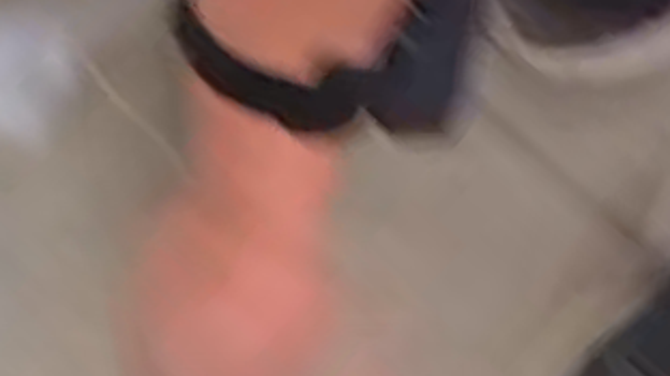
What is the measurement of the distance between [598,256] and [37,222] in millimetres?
298

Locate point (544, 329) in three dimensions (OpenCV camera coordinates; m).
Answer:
(0.106, 0.072, 0.723)

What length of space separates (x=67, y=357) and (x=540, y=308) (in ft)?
0.81

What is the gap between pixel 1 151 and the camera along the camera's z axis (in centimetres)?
71.6

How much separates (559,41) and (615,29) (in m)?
0.03

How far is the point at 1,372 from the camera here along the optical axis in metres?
0.69

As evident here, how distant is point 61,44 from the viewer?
73.3 cm

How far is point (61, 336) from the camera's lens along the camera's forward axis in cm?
70.2

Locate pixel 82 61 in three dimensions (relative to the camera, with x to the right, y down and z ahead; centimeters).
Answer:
(-13.8, -6.9, 73.5)

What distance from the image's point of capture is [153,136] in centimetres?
74.6

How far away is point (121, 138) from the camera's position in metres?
0.74

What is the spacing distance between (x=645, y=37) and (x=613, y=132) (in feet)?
0.19

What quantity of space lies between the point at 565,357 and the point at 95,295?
24.4 cm

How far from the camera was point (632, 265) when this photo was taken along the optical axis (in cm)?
73.6

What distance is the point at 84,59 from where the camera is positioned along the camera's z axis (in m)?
0.73

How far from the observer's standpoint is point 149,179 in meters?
0.74

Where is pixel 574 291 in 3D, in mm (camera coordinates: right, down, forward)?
(123, 53, 734)
